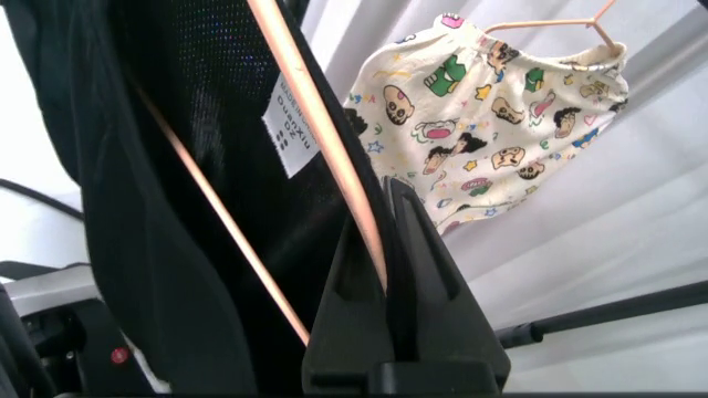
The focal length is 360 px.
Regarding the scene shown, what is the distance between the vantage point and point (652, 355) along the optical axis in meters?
0.85

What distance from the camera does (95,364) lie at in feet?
2.40

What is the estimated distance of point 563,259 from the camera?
94.2cm

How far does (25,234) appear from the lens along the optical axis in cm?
94.7

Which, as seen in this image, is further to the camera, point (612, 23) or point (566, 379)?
point (566, 379)

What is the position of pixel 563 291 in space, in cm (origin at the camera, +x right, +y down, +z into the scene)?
(57.6, 24.9, 97.3)

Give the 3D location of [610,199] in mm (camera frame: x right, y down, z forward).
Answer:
(586, -1, 808)

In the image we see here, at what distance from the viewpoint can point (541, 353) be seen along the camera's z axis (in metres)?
1.07

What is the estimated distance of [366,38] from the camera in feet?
3.87

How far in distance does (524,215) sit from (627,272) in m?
0.26

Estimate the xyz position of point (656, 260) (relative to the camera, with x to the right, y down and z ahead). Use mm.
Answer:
(667, 132, 778)

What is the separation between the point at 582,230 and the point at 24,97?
1628 mm

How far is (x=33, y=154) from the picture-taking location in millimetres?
1029

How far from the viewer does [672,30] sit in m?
0.64

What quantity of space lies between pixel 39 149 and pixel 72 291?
0.56 meters

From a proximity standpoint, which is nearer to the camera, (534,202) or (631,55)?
(631,55)

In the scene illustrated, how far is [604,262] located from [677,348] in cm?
23.5

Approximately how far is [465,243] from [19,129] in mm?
1391

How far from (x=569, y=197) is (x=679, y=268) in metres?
0.25

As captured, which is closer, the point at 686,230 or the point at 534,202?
the point at 686,230

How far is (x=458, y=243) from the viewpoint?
1.17 m
